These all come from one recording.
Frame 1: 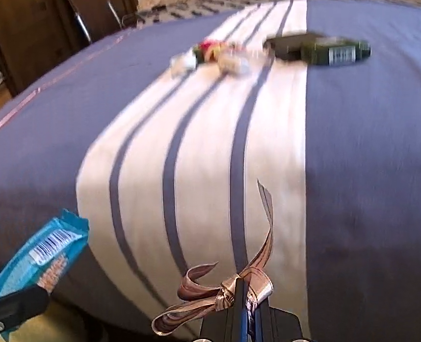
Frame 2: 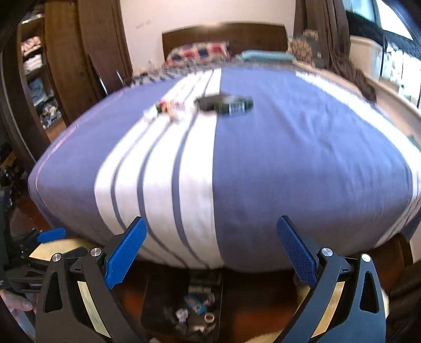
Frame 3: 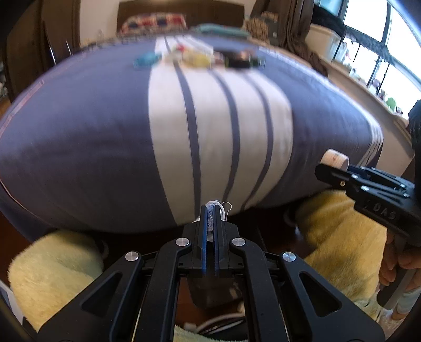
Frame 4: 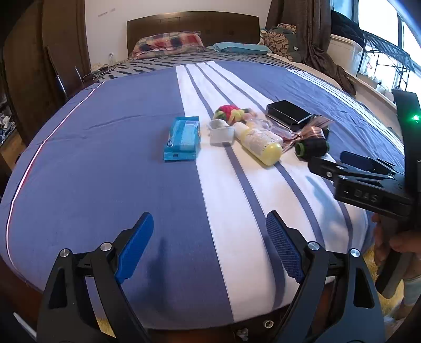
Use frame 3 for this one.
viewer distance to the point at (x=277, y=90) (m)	0.22
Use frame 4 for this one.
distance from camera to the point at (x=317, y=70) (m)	0.94
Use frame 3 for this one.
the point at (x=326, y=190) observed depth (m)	0.43
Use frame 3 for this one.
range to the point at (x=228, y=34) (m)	1.17
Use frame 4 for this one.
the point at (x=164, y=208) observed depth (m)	0.15
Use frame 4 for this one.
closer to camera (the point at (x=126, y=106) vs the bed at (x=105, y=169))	bed at (x=105, y=169)
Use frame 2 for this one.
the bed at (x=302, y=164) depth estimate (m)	0.18
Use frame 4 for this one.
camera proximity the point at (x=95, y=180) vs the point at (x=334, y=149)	point at (x=95, y=180)
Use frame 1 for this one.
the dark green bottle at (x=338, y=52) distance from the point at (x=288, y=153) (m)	0.17
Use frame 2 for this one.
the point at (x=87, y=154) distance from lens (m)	0.30
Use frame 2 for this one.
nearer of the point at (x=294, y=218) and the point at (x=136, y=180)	point at (x=294, y=218)
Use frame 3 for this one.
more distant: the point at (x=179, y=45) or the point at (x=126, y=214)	point at (x=179, y=45)
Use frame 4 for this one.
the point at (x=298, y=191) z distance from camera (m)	0.16
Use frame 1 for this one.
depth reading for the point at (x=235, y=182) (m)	0.21
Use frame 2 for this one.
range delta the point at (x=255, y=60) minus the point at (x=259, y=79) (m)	0.64
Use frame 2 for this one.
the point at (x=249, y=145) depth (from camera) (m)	0.22
